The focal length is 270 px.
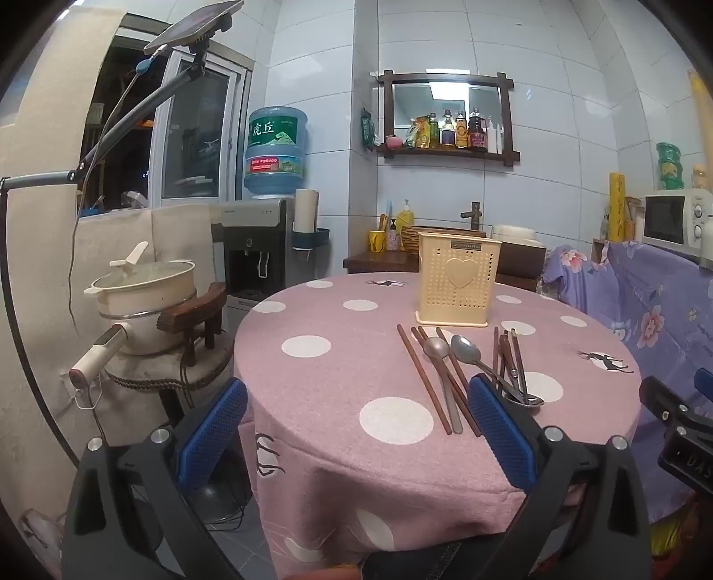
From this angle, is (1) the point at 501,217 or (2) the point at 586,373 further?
(1) the point at 501,217

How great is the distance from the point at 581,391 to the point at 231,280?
4.001 ft

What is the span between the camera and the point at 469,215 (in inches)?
47.63

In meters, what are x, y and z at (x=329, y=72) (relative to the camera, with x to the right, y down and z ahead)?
(-0.132, -1.082, 0.963)

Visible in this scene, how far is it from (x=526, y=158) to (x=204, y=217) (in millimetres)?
1606

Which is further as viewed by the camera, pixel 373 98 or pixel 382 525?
pixel 373 98

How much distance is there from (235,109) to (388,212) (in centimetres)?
97.8

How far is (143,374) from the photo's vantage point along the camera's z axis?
43.9 centimetres

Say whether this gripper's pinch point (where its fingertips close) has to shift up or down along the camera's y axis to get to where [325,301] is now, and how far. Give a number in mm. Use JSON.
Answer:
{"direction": "up", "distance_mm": 30}

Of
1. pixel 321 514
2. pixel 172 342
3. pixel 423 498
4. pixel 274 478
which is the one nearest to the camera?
pixel 423 498

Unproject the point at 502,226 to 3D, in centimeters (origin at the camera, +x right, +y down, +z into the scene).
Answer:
(54.2, -26.9, 88.7)

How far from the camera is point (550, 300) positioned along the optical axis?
2.069 ft

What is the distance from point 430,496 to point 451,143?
1448mm

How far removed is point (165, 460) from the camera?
0.172ft

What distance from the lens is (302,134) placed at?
39.43 inches

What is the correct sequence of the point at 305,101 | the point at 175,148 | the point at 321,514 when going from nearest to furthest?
the point at 321,514 → the point at 175,148 → the point at 305,101

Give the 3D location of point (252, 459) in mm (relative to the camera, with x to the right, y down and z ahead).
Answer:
(-136, 210, 295)

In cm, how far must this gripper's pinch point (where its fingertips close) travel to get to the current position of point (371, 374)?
19.5

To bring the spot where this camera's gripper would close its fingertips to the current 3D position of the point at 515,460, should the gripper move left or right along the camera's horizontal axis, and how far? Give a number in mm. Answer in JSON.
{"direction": "right", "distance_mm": 46}

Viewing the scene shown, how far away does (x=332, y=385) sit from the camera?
294 mm

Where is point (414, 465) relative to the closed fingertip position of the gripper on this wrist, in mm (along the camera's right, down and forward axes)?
(46, 96, 54)

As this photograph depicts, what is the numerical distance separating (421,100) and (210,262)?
1400 mm

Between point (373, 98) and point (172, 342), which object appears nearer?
point (172, 342)

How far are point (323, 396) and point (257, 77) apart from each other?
1538mm

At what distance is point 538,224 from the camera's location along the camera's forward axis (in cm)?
119.4

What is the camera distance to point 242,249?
104.3 cm

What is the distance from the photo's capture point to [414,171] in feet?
4.46
